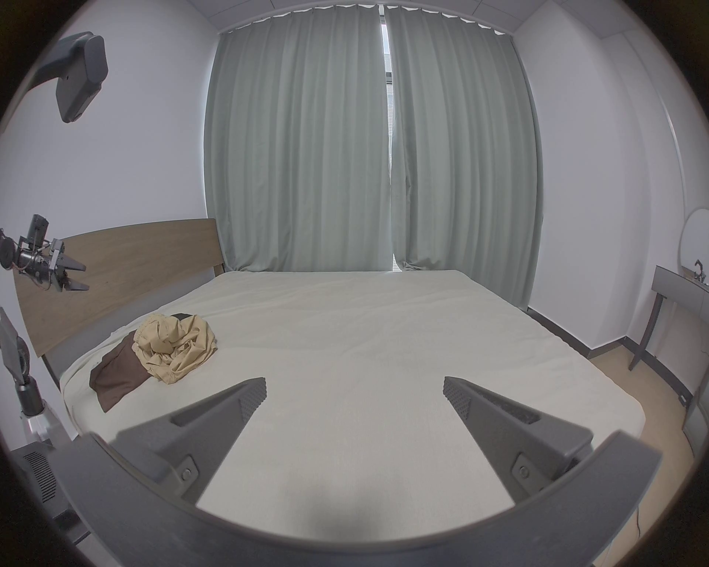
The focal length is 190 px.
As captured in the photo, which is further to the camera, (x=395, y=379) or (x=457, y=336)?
(x=457, y=336)

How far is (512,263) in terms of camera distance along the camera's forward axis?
1.352m

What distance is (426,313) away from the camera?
76.6 cm

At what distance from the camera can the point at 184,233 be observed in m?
1.034

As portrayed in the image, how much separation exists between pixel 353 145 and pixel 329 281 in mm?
979

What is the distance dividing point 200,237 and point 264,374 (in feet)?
4.370

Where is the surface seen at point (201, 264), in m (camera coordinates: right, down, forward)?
(-1.156, -0.151, 1.214)

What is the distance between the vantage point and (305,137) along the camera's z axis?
1.158 m

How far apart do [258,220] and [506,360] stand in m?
1.690

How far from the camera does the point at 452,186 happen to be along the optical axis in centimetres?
123.1

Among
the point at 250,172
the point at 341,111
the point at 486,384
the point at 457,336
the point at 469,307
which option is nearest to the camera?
the point at 486,384

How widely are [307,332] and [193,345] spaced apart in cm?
37.8

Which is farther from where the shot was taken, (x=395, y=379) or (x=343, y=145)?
(x=343, y=145)

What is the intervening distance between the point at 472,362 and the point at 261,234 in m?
1.559

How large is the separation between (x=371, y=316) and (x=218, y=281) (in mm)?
1189

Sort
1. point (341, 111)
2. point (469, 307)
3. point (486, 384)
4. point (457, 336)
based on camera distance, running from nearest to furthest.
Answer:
1. point (486, 384)
2. point (457, 336)
3. point (469, 307)
4. point (341, 111)

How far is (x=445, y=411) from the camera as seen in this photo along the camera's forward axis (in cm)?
33.3

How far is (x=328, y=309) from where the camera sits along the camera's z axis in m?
0.823

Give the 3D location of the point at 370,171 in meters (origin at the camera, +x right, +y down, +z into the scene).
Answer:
(0.117, -0.803, 1.236)

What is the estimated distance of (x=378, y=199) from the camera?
4.269 feet

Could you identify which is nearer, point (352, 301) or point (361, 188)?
point (352, 301)

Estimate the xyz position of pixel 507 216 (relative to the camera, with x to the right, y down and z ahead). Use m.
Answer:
(1.230, -0.547, 1.228)

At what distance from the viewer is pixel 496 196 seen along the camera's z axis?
3.934 feet
